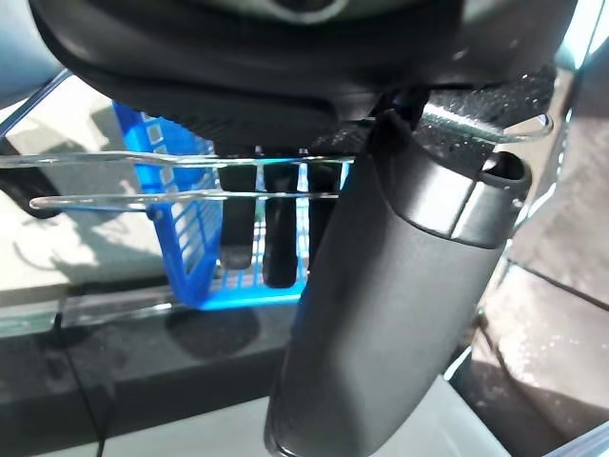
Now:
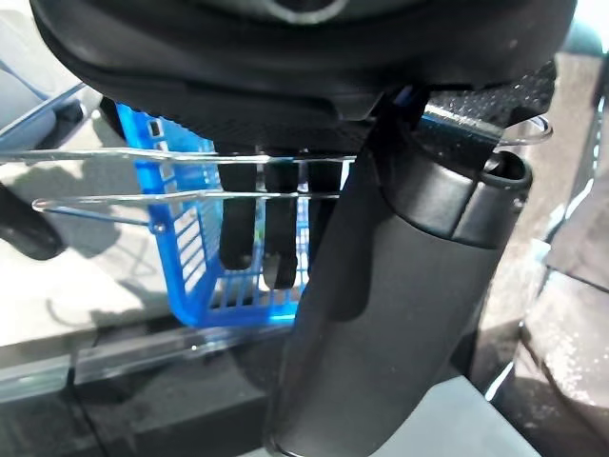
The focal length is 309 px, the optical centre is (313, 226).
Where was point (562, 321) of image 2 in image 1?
[517, 311]
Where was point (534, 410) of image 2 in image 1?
[485, 391]
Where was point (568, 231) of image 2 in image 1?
[528, 229]
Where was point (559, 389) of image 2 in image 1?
[509, 372]
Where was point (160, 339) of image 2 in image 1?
[145, 295]
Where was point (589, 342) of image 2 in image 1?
[538, 330]
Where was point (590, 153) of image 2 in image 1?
[555, 160]
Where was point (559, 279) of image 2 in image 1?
[517, 272]
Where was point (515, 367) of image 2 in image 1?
[472, 352]
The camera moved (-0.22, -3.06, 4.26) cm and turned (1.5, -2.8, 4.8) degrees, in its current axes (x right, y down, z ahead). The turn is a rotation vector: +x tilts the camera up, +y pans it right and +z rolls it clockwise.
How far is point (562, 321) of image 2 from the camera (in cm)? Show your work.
Same point in image 1: (517, 311)
Lens distortion: small
With the camera's turn undone = (517, 311) rotated by (-1.5, 2.8, -4.8) degrees = (548, 304)
Parallax in y = 304 - 321 = -17 px
Pixels from centre = 304 - 226 = 78 px
Depth = (focal length * move down - pixels from centre * move ahead) / parallax = (309 * (-3.06) - 78 * 4.26) / (-17) = (-945.54 - 332.28) / (-17) = -1277.82 / (-17) = 75.2 cm
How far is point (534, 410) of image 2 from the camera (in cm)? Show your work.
Same point in image 1: (485, 391)
Lens distortion: small
With the camera's turn undone = (485, 391) rotated by (-1.5, 2.8, -4.8) degrees = (522, 390)
Parallax in y = 390 - 410 = -20 px
Pixels from centre = 390 - 226 = 164 px
Depth = (focal length * move down - pixels from centre * move ahead) / parallax = (309 * (-3.06) - 164 * 4.26) / (-20) = (-945.54 - 698.64) / (-20) = -1644.18 / (-20) = 82.2 cm
